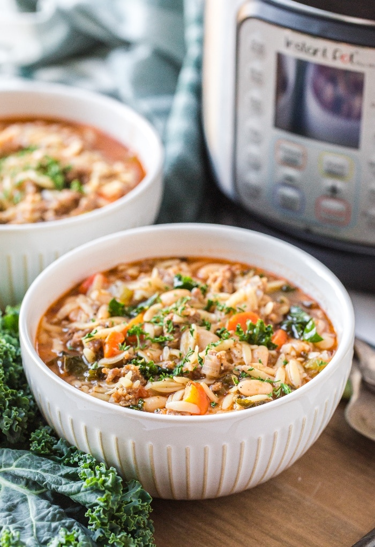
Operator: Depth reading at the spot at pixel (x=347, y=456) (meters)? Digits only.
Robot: 0.572
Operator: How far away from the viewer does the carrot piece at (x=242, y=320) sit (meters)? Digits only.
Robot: 0.558
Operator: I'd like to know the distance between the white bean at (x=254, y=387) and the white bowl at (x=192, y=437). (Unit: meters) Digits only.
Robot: 0.043
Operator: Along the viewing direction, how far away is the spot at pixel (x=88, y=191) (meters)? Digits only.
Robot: 0.668
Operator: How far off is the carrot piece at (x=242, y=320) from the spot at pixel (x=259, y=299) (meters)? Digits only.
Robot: 0.021
